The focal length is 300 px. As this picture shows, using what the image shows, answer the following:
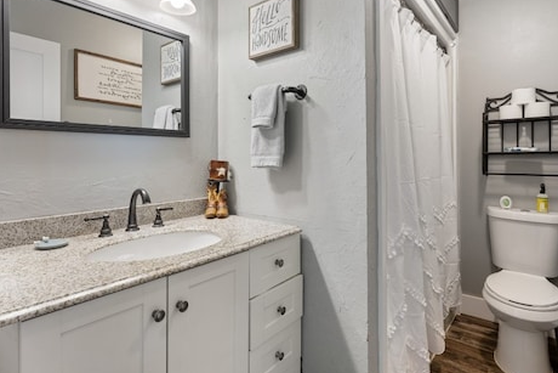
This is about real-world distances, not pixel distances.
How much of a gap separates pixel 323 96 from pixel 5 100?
115 cm

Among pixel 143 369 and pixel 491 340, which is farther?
pixel 491 340

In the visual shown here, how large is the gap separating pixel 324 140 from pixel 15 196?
1159 mm

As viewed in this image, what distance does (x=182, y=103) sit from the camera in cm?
154

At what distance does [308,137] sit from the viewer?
1.31 metres

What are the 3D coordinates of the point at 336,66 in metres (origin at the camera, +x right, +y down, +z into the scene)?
(0.24, -0.49, 1.19)

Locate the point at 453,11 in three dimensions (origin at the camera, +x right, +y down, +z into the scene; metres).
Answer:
(1.30, -1.30, 2.11)

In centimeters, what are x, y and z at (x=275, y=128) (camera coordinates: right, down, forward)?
(-1, -26, 131)

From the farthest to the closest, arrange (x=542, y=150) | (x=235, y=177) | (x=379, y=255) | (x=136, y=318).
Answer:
(x=542, y=150)
(x=235, y=177)
(x=379, y=255)
(x=136, y=318)

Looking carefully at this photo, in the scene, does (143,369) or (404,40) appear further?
(404,40)

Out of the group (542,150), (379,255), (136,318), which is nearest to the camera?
(136,318)

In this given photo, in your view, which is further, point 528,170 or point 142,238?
point 528,170

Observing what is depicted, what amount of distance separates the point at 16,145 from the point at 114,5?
0.71 metres

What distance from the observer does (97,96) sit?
126cm

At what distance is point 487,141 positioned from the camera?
7.01 ft

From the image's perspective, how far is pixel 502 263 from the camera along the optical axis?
6.61 feet

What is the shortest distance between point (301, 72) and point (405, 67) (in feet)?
1.74

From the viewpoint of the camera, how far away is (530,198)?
2033 millimetres

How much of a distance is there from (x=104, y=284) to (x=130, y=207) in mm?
612

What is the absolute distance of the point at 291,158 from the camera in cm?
137

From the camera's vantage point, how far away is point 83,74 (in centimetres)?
123

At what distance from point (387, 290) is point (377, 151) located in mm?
560

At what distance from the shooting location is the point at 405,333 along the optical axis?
1.40 meters
